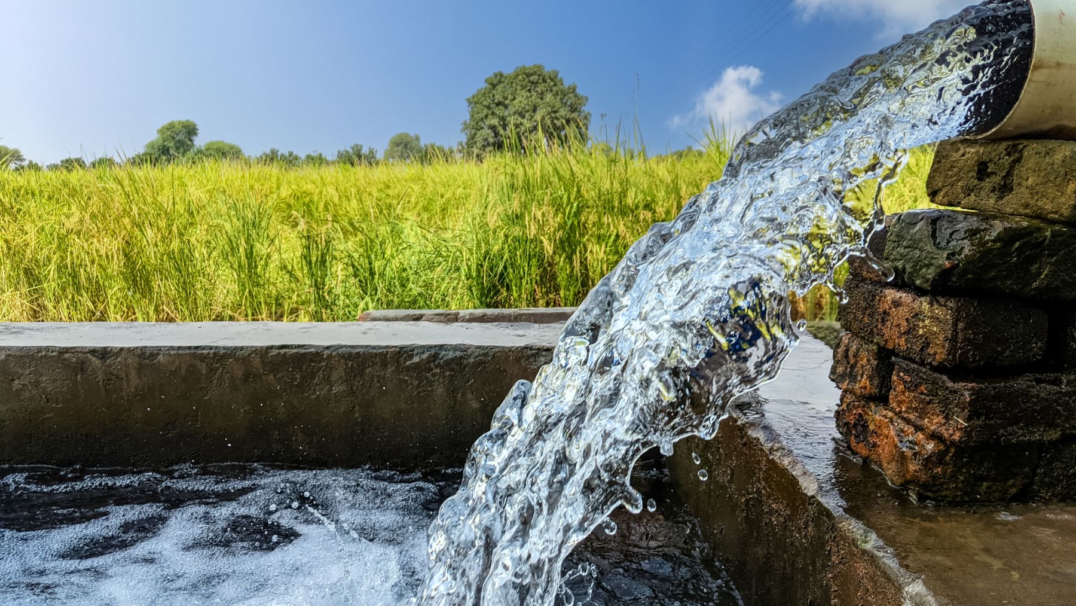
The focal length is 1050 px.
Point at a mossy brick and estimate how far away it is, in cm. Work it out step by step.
Position in the image: (944, 326)
Opposite edges: (840, 309), (1045, 341)
Span in pixels = sqrt((1045 - 840)^2 + (341 - 309)^2) = 207 px
Physical span: about 19.2 cm
Depth = focal length * physical span / span in pixels = 1050 * 19.2 / 207 = 97.4 cm
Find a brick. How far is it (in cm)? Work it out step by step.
Position in the image: (934, 455)
Opposite edges: (837, 425), (1027, 486)
Span in pixels = sqrt((1027 - 837)^2 + (486 - 425)^2) = 200 px
Physical span: about 18.7 cm
Depth = focal length * physical span / span in pixels = 1050 * 18.7 / 200 = 98.2 cm
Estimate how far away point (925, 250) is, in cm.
98.4
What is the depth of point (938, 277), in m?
0.964
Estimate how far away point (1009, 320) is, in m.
0.968
